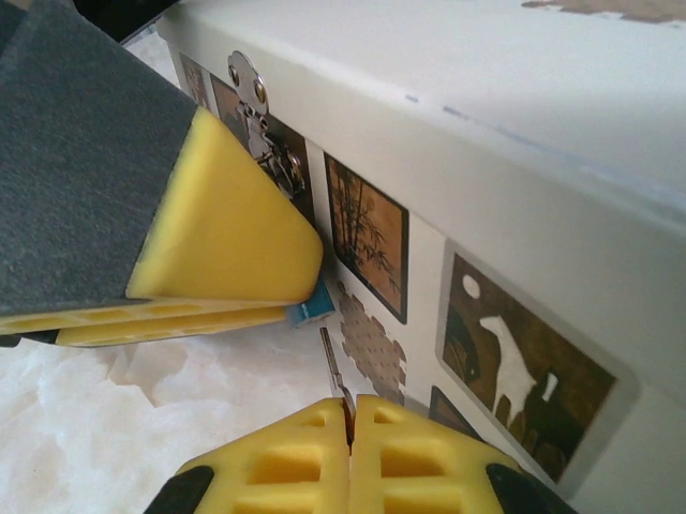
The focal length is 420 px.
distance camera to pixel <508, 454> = 68 millimetres
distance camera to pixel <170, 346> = 190 millimetres
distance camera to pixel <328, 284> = 114 millimetres
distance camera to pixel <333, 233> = 98 millimetres
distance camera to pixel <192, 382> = 173 millimetres
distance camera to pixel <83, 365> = 194 millimetres
